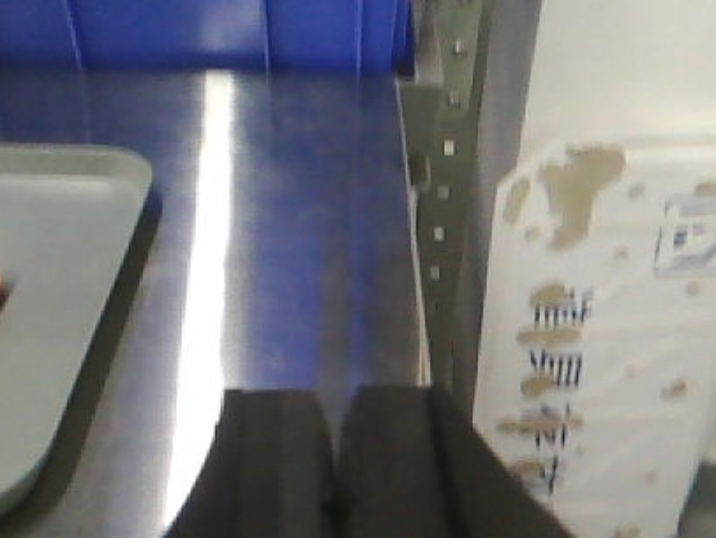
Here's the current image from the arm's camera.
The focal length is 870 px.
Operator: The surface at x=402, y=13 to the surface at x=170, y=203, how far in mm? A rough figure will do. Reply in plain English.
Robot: Roughly 238 millimetres.
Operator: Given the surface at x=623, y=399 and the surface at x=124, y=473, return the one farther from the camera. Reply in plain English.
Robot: The surface at x=623, y=399 is the more distant one.
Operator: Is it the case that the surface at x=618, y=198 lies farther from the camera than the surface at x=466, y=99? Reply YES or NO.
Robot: YES
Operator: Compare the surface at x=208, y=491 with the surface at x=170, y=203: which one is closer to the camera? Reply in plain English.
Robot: Should be the surface at x=208, y=491.
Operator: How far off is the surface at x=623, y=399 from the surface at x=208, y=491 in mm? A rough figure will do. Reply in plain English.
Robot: Around 1036 millimetres, point to point.
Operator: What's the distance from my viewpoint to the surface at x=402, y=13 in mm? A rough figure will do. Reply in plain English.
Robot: I'd estimate 606 millimetres.
